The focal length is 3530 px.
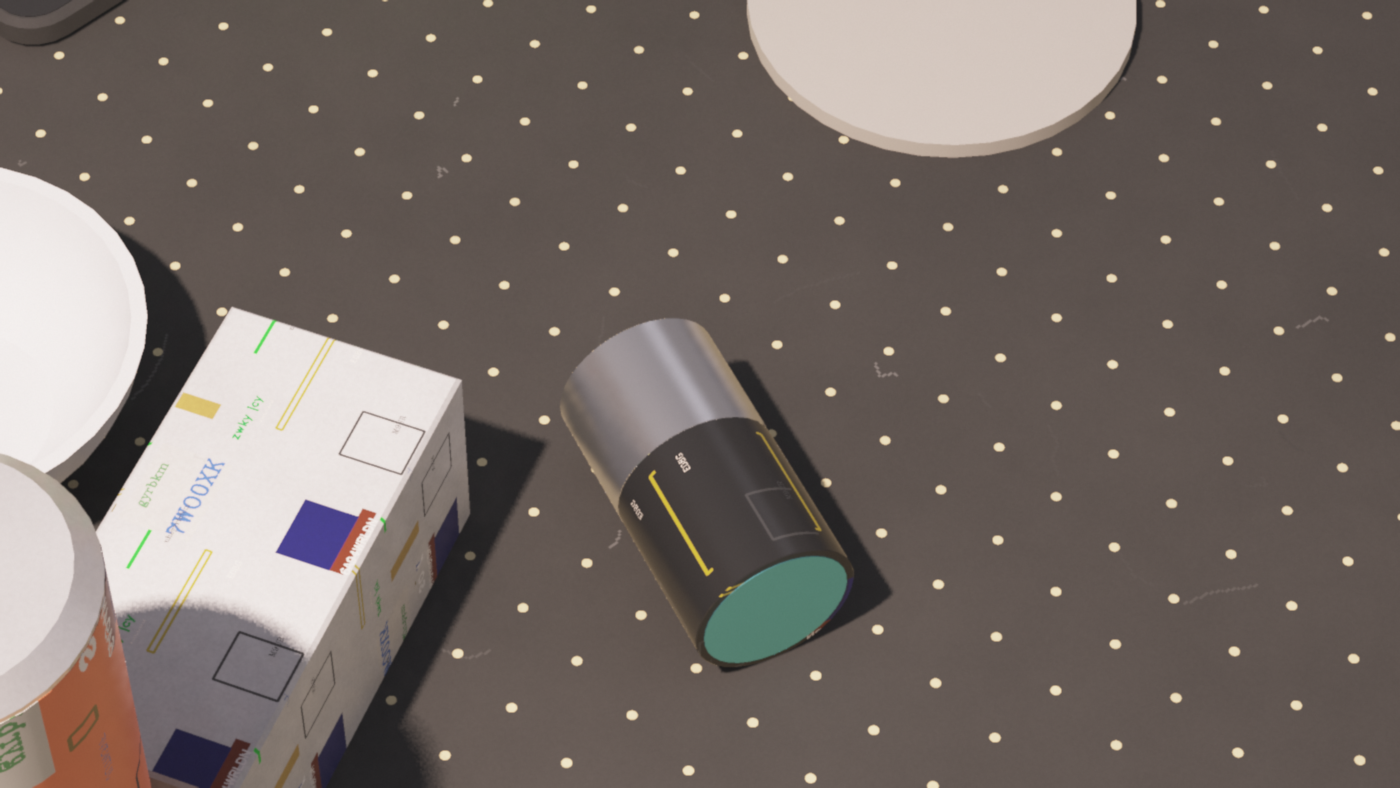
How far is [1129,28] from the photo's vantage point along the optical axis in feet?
2.516

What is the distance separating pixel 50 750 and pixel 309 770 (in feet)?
0.395

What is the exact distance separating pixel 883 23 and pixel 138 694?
246 millimetres

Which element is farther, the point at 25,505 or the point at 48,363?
the point at 48,363

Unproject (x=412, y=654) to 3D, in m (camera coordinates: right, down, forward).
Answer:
(-0.055, 0.049, 0.670)

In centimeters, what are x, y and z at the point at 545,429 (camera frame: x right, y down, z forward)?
(-3.1, 0.7, 70.3)

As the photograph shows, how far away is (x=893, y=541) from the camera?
0.688 metres

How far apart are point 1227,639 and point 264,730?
0.618 feet

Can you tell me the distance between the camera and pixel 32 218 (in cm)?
70.3

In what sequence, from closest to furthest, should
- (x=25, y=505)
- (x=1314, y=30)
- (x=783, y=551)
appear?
1. (x=25, y=505)
2. (x=783, y=551)
3. (x=1314, y=30)

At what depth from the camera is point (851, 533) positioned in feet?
2.259

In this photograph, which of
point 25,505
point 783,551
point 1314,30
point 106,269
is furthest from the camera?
point 1314,30

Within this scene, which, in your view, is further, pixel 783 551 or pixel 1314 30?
pixel 1314 30

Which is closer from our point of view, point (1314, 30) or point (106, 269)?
point (106, 269)

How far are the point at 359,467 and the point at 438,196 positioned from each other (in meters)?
0.113

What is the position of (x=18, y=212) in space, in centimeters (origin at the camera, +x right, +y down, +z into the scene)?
(-13.6, -3.6, 70.4)

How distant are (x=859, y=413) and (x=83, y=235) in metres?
0.158

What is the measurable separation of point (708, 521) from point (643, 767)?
1.87 inches

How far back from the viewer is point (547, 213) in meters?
0.738

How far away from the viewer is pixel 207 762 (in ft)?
1.979

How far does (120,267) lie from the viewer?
68.7cm

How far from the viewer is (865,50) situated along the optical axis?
76.2 centimetres

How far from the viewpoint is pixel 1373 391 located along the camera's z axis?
712 millimetres
